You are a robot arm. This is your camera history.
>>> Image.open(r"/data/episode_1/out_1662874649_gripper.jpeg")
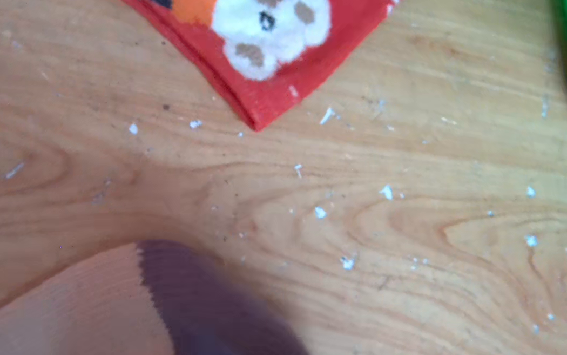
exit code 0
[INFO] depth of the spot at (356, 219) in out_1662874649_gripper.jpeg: 0.125 m.
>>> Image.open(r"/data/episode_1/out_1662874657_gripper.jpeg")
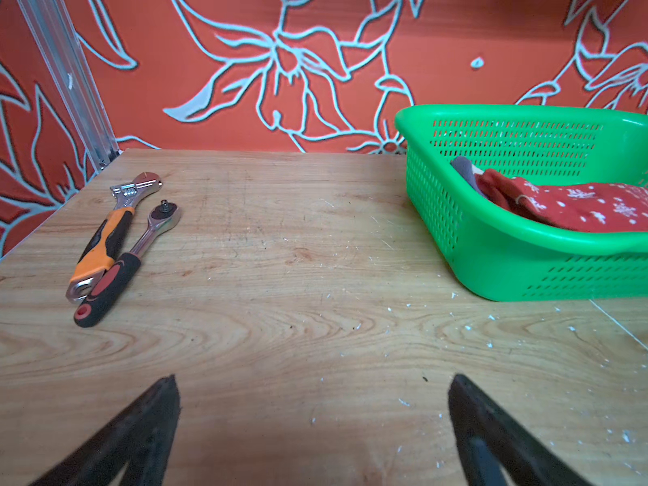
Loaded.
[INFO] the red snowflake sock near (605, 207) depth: 0.244 m.
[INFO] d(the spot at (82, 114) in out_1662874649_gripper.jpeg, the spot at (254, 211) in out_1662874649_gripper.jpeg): 0.057 m.
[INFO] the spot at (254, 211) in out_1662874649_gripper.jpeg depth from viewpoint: 0.112 m.
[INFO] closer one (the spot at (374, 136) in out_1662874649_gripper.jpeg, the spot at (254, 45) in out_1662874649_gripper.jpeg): The spot at (254, 45) in out_1662874649_gripper.jpeg.
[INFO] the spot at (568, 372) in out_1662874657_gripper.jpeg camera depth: 0.211 m.
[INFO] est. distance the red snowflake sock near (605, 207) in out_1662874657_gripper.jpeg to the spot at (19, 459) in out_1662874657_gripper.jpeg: 0.440 m.
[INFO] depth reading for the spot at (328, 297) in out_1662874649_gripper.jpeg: 0.115 m.
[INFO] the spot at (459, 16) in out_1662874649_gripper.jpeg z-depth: 0.160 m.
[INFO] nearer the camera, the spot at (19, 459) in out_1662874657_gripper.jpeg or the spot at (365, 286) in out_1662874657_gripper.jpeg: The spot at (19, 459) in out_1662874657_gripper.jpeg.
